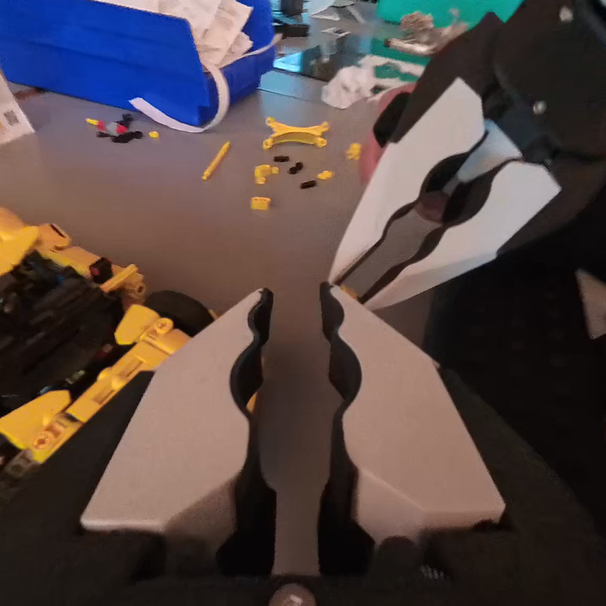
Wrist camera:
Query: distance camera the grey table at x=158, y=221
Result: I'd estimate 12.8 inches.
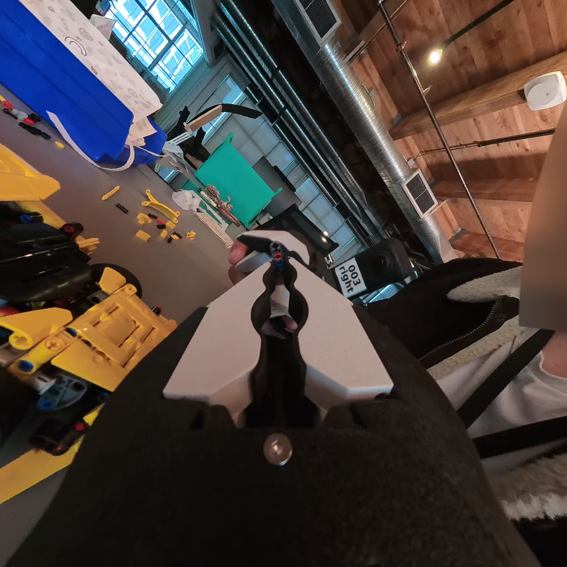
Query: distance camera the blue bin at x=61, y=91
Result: I'd estimate 13.5 inches.
